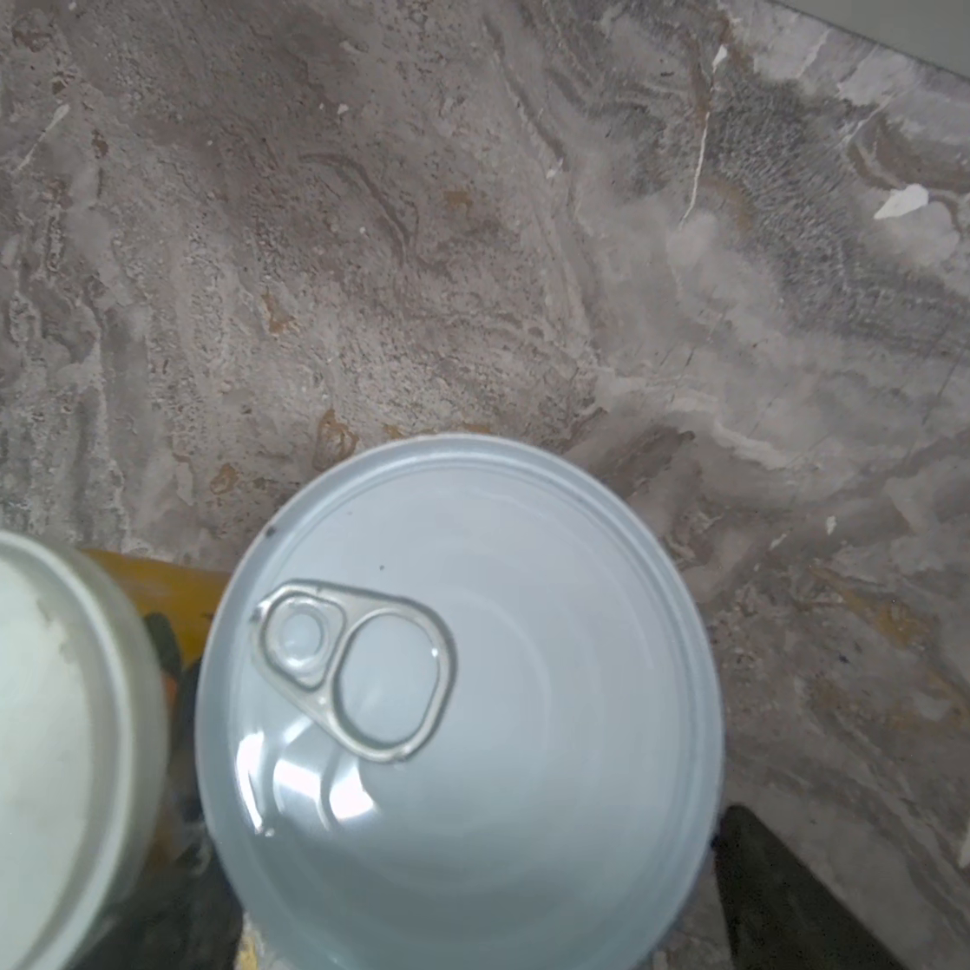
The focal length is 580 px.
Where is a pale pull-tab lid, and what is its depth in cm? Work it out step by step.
Pixel: (313, 616)
Endpoints: (252, 632), (446, 700)
Apparent size = sqrt((446 - 252)**2 + (700 - 632)**2) = 206 px
True size ~ 3.1 cm
Depth = focal length * true size / apparent size = 580 * 3.1 / 206 = 8.7 cm
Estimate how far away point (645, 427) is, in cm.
14.6
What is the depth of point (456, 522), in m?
0.085
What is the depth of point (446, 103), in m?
0.175
